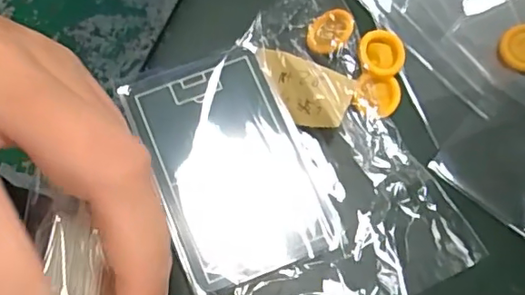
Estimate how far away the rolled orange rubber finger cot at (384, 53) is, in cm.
23.0
